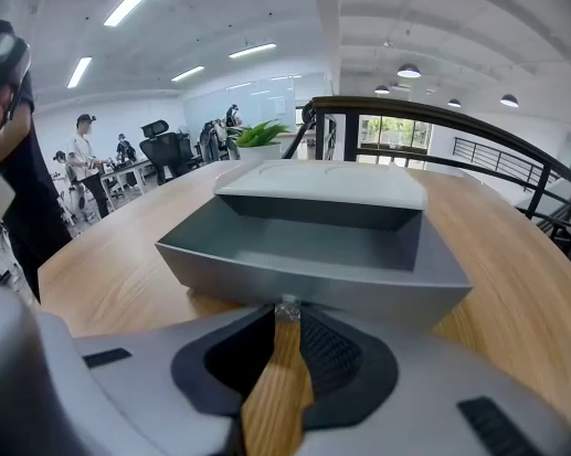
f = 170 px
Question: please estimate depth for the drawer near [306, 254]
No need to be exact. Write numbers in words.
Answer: One hundred eighty-eight millimetres.

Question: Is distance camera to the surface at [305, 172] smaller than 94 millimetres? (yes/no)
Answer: No.

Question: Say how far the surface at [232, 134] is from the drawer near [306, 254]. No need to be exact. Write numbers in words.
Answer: Three hundred ninety-six millimetres.

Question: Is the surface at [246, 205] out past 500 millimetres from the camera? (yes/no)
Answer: No.

